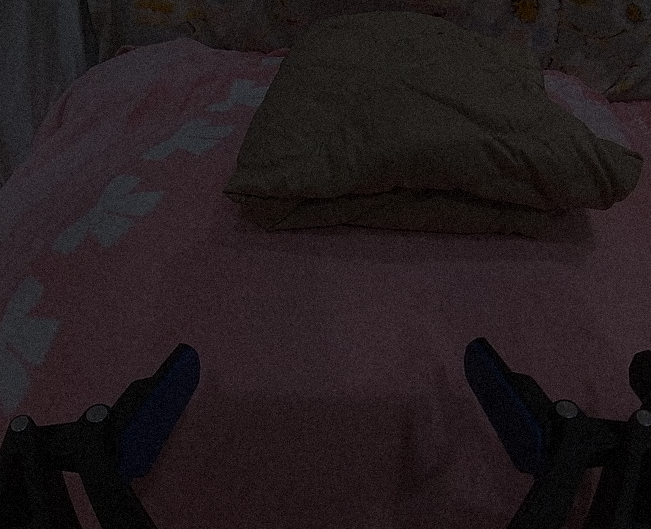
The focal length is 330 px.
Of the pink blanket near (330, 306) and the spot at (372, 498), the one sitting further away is the pink blanket near (330, 306).
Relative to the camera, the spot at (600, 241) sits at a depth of 0.188 m.
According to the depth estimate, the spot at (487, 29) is 0.443 m from the camera.
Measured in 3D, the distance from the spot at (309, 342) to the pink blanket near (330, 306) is 0.024 m.
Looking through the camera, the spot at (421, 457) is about 0.111 m away.
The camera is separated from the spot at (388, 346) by 0.151 m.
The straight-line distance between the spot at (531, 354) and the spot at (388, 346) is 0.075 m.
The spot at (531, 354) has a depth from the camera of 0.137 m.
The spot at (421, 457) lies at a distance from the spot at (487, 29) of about 0.679 m.
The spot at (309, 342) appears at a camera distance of 0.156 m.
